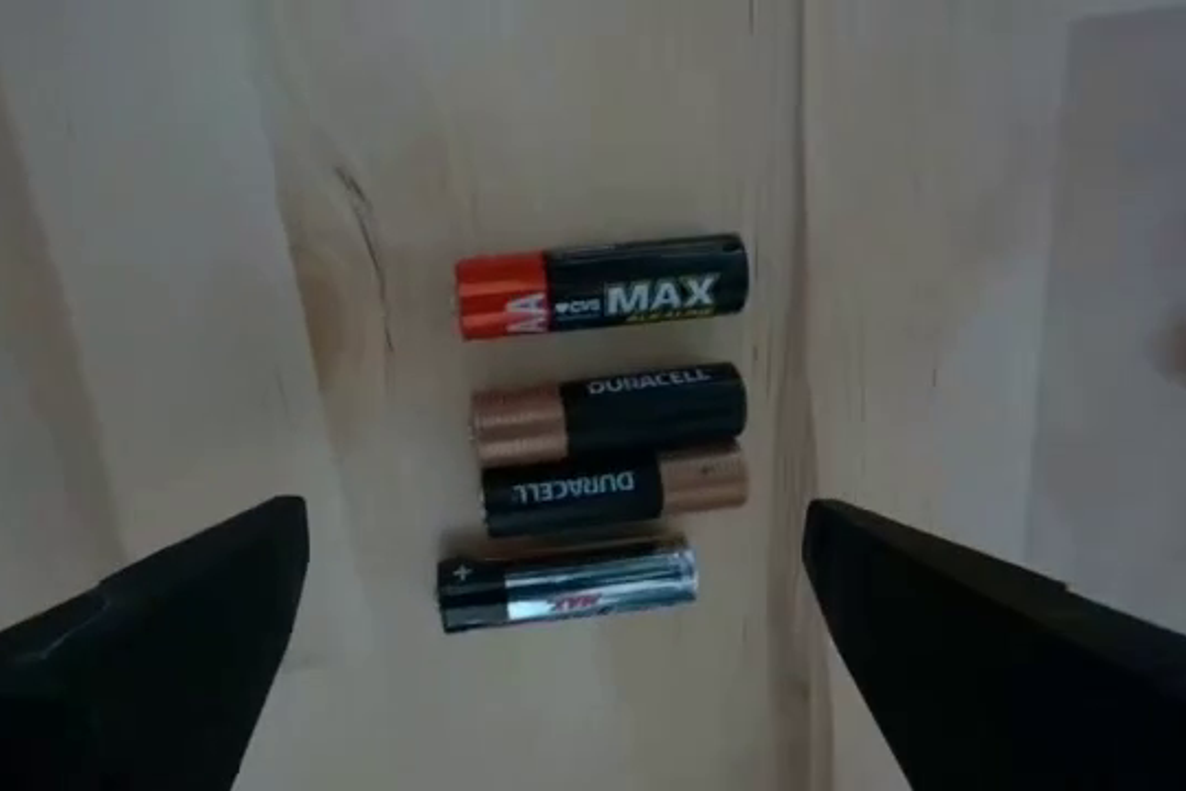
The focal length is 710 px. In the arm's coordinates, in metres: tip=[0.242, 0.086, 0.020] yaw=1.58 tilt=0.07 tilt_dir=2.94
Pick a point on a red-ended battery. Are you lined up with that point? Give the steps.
Red-ended battery: pixel (596, 286)
Spot straight below the gripper: (548, 469)
Gap right in the picture ~ 0.007 m
Gap up in the picture ~ 0.033 m
Picture right, in the arm's axes = (cos(yaw), sin(yaw)) = (cos(1.58), sin(1.58)) = (-0.009, 1.000)
Picture up, in the arm's axes = (-sin(yaw), cos(yaw)) = (-1.000, -0.009)
Move = gap right * picture right + gap up * picture up = 0.007 * (-0.009, 1.000) + 0.033 * (-1.000, -0.009) = (-0.033, 0.007) m
New position = tip + move = (0.242, 0.086) + (-0.033, 0.007) = (0.209, 0.093) m
Length of the move = sqrt((-0.033)**2 + 0.007**2) = 0.034 m
Lined up (within 0.02 m)? 0.034 >= 0.02, so no
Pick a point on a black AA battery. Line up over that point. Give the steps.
Black AA battery: pixel (633, 574)
Spot straight below the gripper: (548, 469)
Gap right in the picture ~ 0.017 m
Gap up in the picture ~ -0.022 m
Picture right, in the arm's axes = (cos(yaw), sin(yaw)) = (cos(1.58), sin(1.58)) = (-0.009, 1.000)
Picture up, in the arm's axes = (-sin(yaw), cos(yaw)) = (-1.000, -0.009)
Move = gap right * picture right + gap up * picture up = 0.017 * (-0.009, 1.000) + (-0.022) * (-1.000, -0.009) = (0.022, 0.017) m
New position = tip + move = (0.242, 0.086) + (0.022, 0.017) = (0.264, 0.103) m
Length of the move = sqrt(0.022**2 + 0.017**2) = 0.028 m
Lined up before moving (within 0.02 m)? 0.028 >= 0.02, so no
